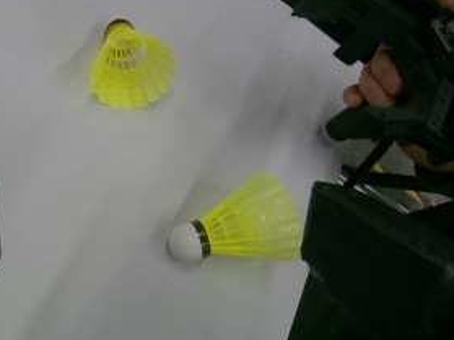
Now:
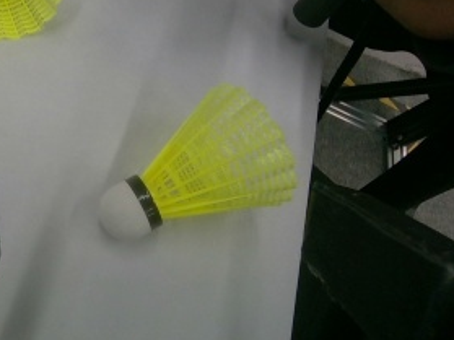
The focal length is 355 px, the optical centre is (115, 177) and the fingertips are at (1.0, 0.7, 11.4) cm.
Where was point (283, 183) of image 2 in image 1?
[295, 246]
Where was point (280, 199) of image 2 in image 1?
[291, 256]
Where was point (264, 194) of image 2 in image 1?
[281, 251]
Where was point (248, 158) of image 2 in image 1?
[274, 225]
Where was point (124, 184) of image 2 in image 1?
[189, 224]
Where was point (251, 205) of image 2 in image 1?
[271, 257]
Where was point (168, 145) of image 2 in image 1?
[222, 205]
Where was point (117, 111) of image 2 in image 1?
[188, 172]
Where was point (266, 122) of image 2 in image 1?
[290, 205]
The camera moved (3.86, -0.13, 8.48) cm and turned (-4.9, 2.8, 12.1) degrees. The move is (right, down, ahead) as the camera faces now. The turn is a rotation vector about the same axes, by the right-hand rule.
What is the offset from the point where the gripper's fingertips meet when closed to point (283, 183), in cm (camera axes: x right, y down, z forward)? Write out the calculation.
Same point in image 1: (295, 246)
Lens distortion: small
Corrected for the turn = (295, 246) rotated by (4.9, -2.8, -12.1) degrees = (279, 178)
Parallax in y = 178 - 183 = -5 px, too small to triangulate
Depth ~ 14.9 cm
Right of the camera = (x - centre x) * depth / focal length = (283 - 115) * 14.9 / 355 = 7.1 cm
Down from the camera = (y - centre y) * depth / focal length = (183 - 177) * 14.9 / 355 = 0.3 cm
Offset = (right, down, depth) - fingertips = (7.1, 0.3, 14.9) - (1.0, 0.7, 11.4) = (6.1, -0.4, 3.5) cm
If I closed now, would that point be between the fingertips? no
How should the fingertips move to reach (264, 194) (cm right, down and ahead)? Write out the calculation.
Same point in image 1: (281, 251)
Lens distortion: small
Corrected for the turn = (281, 251) rotated by (4.9, -2.8, -12.1) degrees = (267, 185)
Parallax in y = 185 - 194 = -9 px, too small to triangulate
Depth ~ 15.1 cm
Right of the camera = (x - centre x) * depth / focal length = (264 - 115) * 15.1 / 355 = 6.3 cm
Down from the camera = (y - centre y) * depth / focal length = (194 - 177) * 15.1 / 355 = 0.7 cm
Offset = (right, down, depth) - fingertips = (6.3, 0.7, 15.1) - (1.0, 0.7, 11.4) = (5.3, 0.0, 3.7) cm
If I closed now, would that point be between the fingertips? no
